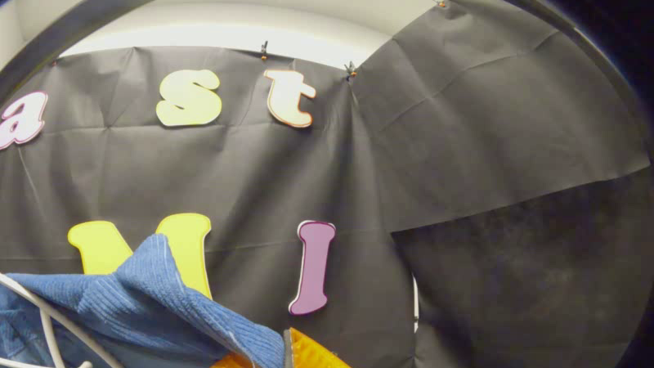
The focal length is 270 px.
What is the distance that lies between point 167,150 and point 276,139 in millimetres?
296

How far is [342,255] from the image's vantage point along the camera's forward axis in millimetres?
703

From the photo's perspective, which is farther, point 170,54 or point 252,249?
point 170,54

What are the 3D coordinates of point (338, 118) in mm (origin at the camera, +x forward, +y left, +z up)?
(902, -48, 260)

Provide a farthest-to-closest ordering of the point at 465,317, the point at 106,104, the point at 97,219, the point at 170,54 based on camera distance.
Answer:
1. the point at 170,54
2. the point at 465,317
3. the point at 106,104
4. the point at 97,219

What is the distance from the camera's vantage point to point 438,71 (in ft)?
2.262

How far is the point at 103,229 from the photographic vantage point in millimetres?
395

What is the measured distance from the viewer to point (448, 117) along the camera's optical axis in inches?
25.83

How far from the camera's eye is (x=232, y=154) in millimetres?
637

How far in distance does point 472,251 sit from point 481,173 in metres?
0.220

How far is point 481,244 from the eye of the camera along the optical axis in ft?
1.846

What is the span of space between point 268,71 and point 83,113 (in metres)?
0.606

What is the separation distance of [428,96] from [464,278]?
587 mm

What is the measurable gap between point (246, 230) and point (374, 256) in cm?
39.1

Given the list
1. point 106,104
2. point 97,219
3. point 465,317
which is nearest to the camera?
point 97,219

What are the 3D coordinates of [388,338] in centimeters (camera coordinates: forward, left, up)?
(67.4, -22.1, -52.8)

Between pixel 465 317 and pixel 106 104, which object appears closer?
pixel 106 104

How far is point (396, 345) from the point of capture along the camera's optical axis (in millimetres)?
676

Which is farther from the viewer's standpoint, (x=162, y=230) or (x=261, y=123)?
(x=261, y=123)

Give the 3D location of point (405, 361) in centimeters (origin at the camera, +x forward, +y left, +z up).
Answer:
(67.2, -30.8, -65.1)

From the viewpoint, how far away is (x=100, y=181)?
16.83 inches

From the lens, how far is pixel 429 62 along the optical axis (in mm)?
718

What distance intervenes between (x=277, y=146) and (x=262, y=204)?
193 millimetres
